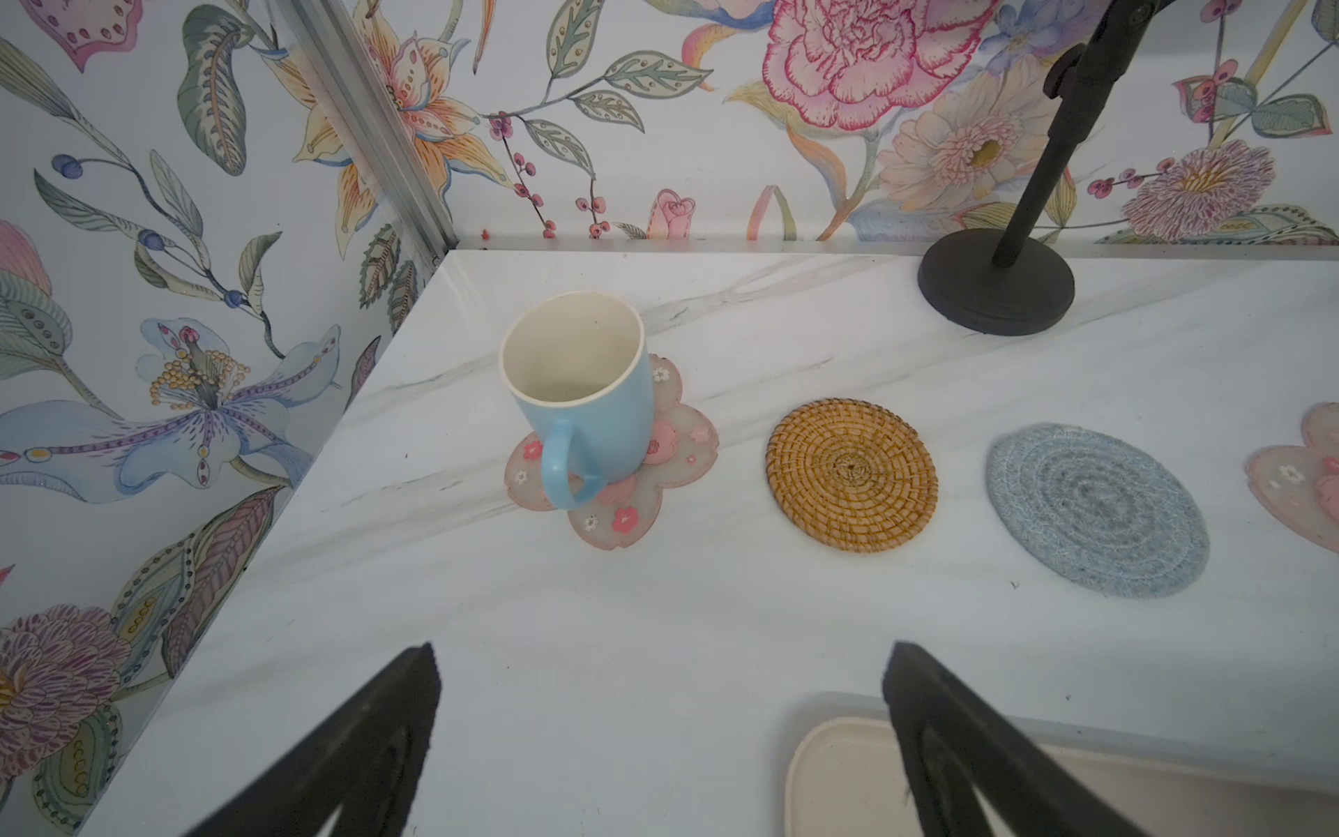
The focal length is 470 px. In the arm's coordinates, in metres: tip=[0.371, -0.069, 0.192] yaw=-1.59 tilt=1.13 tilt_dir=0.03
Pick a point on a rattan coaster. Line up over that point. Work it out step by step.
Rattan coaster: pixel (851, 475)
Where the gripper would land: (695, 752)
Offset right in the picture ~ 0.111 m
Offset up in the picture ~ 0.140 m
Picture right, in the arm's axes = (cos(yaw), sin(yaw)) = (cos(-1.59), sin(-1.59)) = (-0.019, -1.000)
Picture up, in the arm's axes = (-sin(yaw), cos(yaw)) = (1.000, -0.019)
Move = offset right * picture right + offset up * picture up = 0.111 * (-0.019, -1.000) + 0.140 * (1.000, -0.019) = (0.138, -0.114) m
Goal = tip + move = (0.371, -0.069) + (0.138, -0.114) = (0.509, -0.183) m
Distance to move = sqrt(0.138**2 + (-0.114)**2) = 0.179 m
Already lined up (within 0.02 m)? 0.179 >= 0.02, so no
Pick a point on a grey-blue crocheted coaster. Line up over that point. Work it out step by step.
Grey-blue crocheted coaster: pixel (1093, 508)
Where the gripper would land: (695, 752)
Offset right in the picture ~ 0.244 m
Offset up in the picture ~ 0.108 m
Picture right, in the arm's axes = (cos(yaw), sin(yaw)) = (cos(-1.59), sin(-1.59)) = (-0.019, -1.000)
Picture up, in the arm's axes = (-sin(yaw), cos(yaw)) = (1.000, -0.019)
Move = offset right * picture right + offset up * picture up = 0.244 * (-0.019, -1.000) + 0.108 * (1.000, -0.019) = (0.103, -0.246) m
Goal = tip + move = (0.371, -0.069) + (0.103, -0.246) = (0.474, -0.315) m
Distance to move = sqrt(0.103**2 + (-0.246)**2) = 0.267 m
Already lined up (within 0.02 m)? 0.267 >= 0.02, so no
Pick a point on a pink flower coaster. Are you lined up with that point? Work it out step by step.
Pink flower coaster: pixel (637, 478)
Where the gripper would land: (695, 752)
Offset right in the picture ~ -0.033 m
Offset up in the picture ~ 0.149 m
Picture right, in the arm's axes = (cos(yaw), sin(yaw)) = (cos(-1.59), sin(-1.59)) = (-0.019, -1.000)
Picture up, in the arm's axes = (-sin(yaw), cos(yaw)) = (1.000, -0.019)
Move = offset right * picture right + offset up * picture up = -0.033 * (-0.019, -1.000) + 0.149 * (1.000, -0.019) = (0.150, 0.030) m
Goal = tip + move = (0.371, -0.069) + (0.150, 0.030) = (0.521, -0.039) m
Distance to move = sqrt(0.150**2 + 0.030**2) = 0.153 m
Lined up (within 0.02 m)? 0.153 >= 0.02, so no
